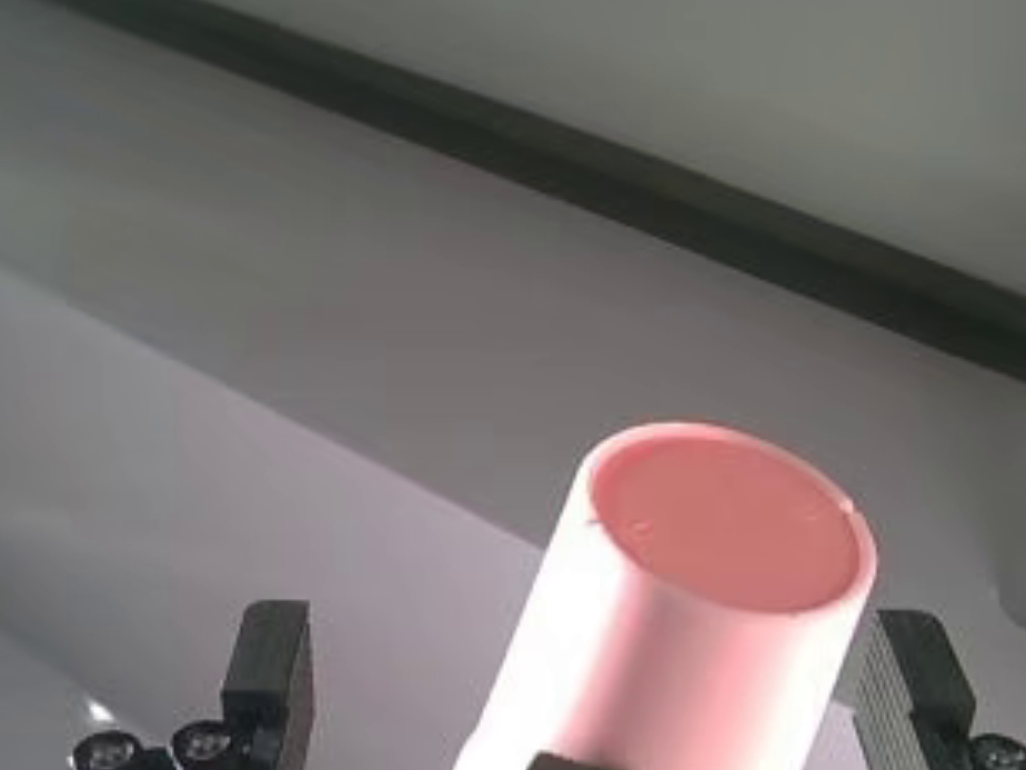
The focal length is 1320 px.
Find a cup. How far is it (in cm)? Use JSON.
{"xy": [691, 648], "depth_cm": 21.2}
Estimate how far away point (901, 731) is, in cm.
16.7
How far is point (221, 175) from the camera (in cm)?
112.2
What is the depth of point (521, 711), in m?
0.244
